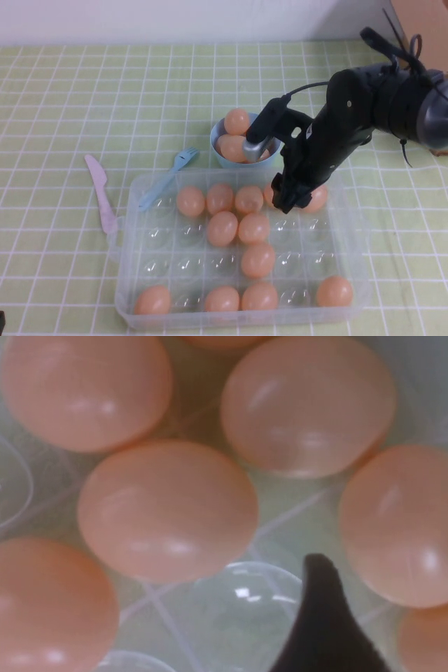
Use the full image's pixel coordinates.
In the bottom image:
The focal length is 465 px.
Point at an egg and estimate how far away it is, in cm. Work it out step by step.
Location: (413, 524)
Endpoints: (415, 445), (415, 607)
Size in the image = 607 - 445 = 162 px
True size ≈ 5.3 cm
Depth = focal length * true size / size in the image = 465 * 5.3 / 162 = 15.2 cm
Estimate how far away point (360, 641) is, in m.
0.074
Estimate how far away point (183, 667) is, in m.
0.180
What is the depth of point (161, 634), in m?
0.179
